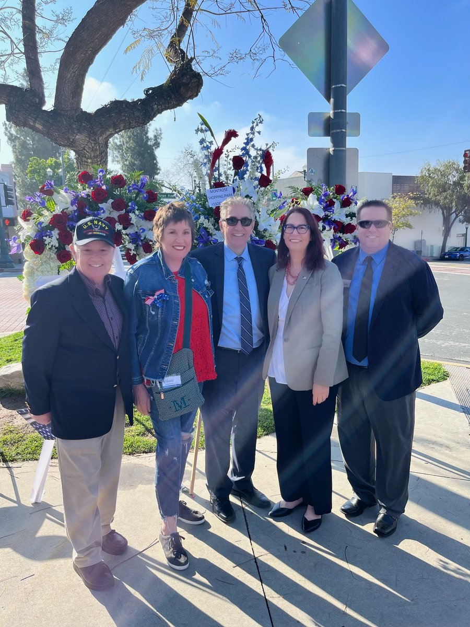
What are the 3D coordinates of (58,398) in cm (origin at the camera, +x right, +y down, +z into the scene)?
(-91, 44, 219)

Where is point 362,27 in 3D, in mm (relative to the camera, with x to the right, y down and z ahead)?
(1210, -2705, 4016)

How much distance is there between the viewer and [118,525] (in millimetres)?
2771

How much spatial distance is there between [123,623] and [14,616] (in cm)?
54

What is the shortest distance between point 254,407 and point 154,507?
988 mm

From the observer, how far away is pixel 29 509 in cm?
294

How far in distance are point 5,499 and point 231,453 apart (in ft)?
5.47

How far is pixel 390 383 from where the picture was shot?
8.55ft

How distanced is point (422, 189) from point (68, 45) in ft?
140

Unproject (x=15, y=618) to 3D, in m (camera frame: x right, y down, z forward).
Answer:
(-1.06, 1.48, 2.06)

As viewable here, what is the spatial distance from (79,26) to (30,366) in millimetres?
4399

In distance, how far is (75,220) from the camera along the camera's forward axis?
327 centimetres

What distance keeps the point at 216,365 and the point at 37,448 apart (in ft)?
6.82

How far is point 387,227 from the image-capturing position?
106 inches

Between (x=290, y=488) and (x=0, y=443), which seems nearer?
(x=290, y=488)

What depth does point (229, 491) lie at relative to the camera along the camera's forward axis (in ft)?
9.71

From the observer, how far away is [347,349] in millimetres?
2838

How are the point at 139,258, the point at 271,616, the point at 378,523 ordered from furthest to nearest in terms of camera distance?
the point at 139,258, the point at 378,523, the point at 271,616

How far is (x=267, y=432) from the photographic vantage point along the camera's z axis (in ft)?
13.7

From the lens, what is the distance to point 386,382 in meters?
2.62

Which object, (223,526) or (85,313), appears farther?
(223,526)

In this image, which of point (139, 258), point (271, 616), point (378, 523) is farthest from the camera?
point (139, 258)
